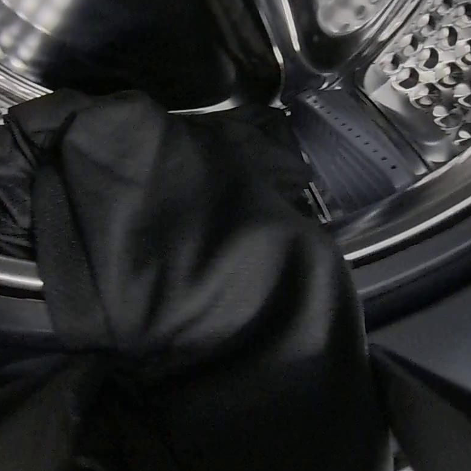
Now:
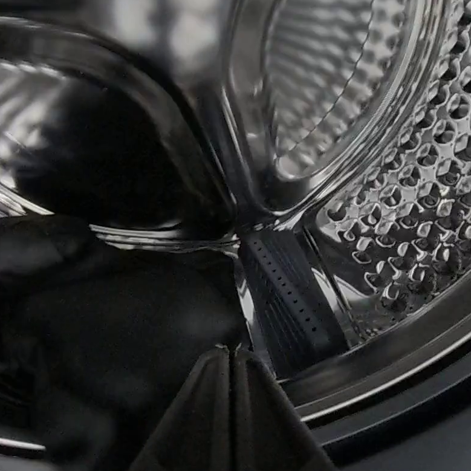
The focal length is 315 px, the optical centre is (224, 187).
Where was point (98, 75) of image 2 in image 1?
out of view
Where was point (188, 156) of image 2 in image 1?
[226, 7]
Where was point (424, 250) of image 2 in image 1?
out of view
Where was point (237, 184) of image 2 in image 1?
[281, 40]
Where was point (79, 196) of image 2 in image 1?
[107, 77]
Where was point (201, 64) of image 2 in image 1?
out of view
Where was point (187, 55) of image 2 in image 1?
out of view
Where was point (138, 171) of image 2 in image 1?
[171, 33]
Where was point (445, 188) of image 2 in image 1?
out of view
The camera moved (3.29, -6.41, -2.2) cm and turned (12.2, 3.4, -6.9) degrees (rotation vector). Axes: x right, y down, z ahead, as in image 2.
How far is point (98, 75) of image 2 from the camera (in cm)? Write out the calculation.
In image 1: out of view, so can't triangulate
Depth by eye ≈ 21.7 cm
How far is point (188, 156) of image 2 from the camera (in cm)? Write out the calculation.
In image 1: (226, 7)
Lens distortion: too large to triangulate
Depth by eye ≈ 27.8 cm
